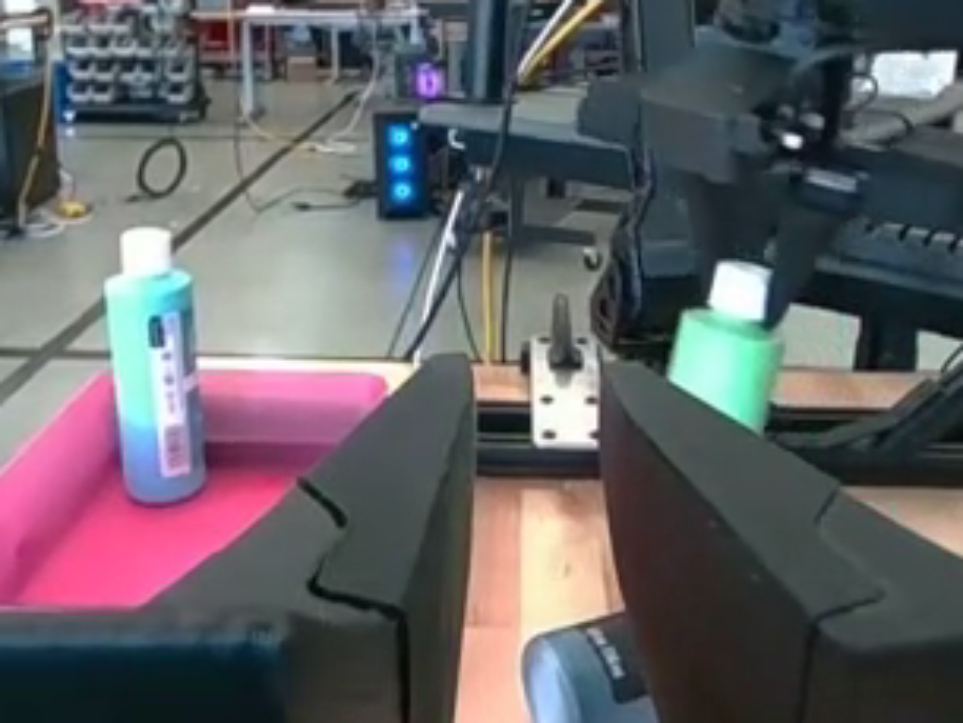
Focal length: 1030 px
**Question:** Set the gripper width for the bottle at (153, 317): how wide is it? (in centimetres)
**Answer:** 4.7 centimeters

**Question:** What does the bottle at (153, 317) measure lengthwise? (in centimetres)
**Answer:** 16.8 centimeters

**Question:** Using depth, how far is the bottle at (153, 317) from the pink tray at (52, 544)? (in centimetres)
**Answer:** 13.5 centimeters

